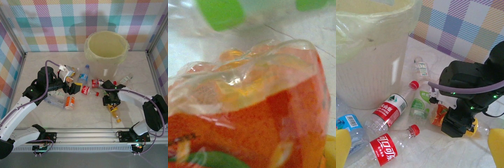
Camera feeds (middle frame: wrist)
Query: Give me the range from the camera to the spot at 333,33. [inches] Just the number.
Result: 3.7
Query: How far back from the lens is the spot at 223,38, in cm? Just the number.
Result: 9.9
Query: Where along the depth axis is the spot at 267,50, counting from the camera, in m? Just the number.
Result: 0.097
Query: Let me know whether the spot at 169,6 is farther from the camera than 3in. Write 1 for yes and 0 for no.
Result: 1
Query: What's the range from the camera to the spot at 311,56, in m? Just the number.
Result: 0.096
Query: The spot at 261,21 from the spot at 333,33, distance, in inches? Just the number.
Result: 1.9
